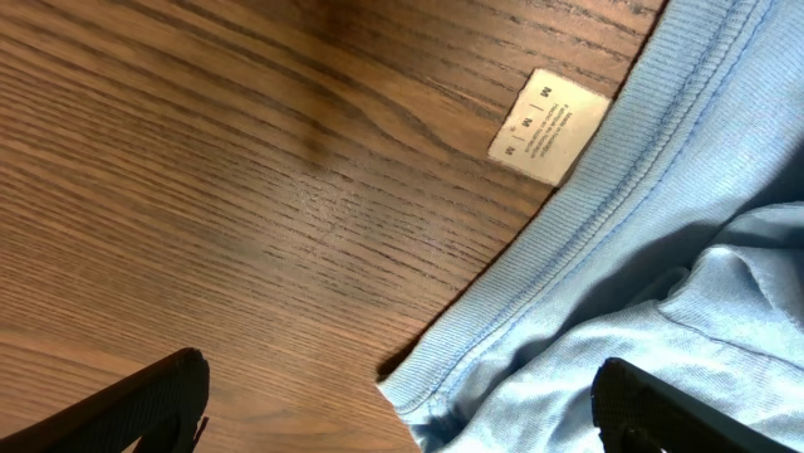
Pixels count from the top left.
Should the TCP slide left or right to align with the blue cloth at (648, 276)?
Right
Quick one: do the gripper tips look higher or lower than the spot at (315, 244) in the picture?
Lower
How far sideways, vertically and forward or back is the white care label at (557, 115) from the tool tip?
4.1 centimeters to the right, 5.2 centimeters up and 3.9 centimeters forward
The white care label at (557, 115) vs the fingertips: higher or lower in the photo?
Higher
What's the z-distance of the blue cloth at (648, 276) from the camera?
~13.3 centimeters
